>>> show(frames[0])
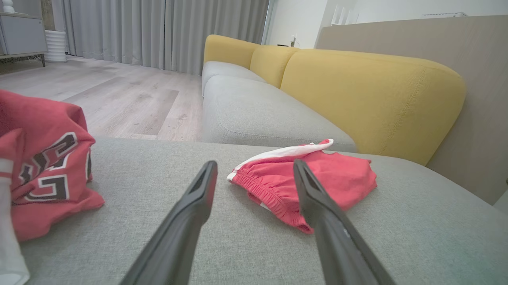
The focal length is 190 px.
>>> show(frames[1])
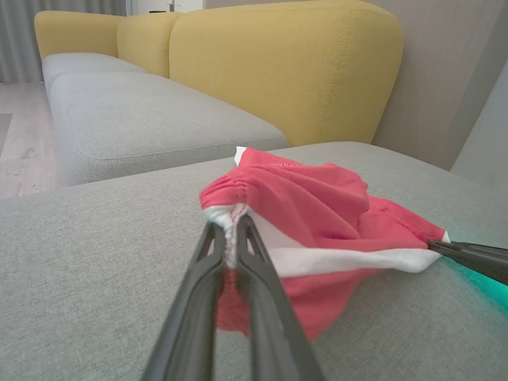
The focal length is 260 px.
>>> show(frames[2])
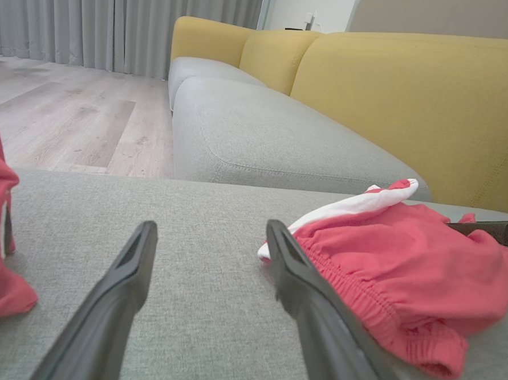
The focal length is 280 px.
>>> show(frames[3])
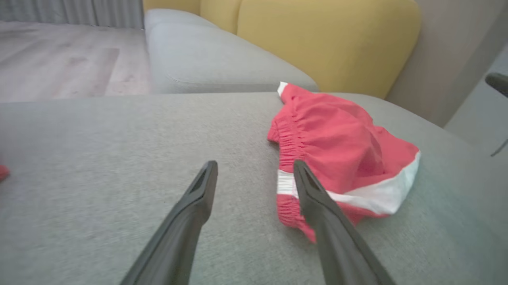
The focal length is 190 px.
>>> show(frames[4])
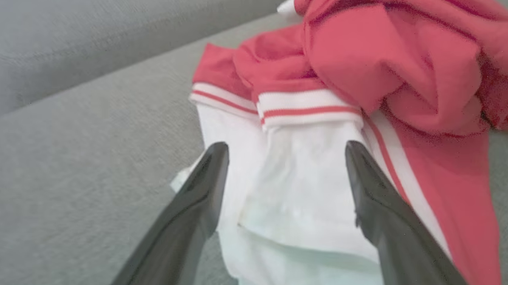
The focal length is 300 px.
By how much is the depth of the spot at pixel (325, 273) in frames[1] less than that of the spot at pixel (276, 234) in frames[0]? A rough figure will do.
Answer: 101 mm
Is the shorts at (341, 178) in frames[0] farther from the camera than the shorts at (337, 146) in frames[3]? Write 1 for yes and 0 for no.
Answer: 1
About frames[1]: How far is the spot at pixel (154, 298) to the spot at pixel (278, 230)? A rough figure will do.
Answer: approx. 116 mm
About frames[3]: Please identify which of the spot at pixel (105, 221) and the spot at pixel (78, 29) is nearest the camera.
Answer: the spot at pixel (105, 221)
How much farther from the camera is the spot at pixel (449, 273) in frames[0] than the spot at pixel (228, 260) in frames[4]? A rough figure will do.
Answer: 89 mm
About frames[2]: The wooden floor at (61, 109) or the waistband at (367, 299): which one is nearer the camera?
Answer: the waistband
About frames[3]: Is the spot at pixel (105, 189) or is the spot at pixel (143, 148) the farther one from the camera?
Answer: the spot at pixel (143, 148)
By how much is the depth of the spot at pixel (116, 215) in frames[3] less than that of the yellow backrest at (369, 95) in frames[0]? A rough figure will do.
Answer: 638 mm
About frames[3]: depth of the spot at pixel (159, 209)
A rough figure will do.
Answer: approx. 153 mm
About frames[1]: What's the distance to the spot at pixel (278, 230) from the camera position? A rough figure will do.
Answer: approx. 112 mm
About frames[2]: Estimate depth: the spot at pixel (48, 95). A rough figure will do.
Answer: approx. 1715 mm
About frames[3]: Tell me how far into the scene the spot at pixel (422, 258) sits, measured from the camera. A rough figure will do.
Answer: approx. 170 mm
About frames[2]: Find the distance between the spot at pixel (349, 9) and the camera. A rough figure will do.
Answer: approx. 1725 mm
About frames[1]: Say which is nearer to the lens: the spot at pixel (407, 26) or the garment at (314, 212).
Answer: the garment at (314, 212)
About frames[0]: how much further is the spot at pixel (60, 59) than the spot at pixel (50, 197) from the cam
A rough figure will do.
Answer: approx. 2095 mm
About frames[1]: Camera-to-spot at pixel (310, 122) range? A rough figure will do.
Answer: approx. 766 mm
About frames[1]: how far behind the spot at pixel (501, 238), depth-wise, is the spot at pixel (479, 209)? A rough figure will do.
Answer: approx. 60 mm
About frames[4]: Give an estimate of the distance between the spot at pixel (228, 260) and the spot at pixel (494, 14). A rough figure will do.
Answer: approx. 181 mm
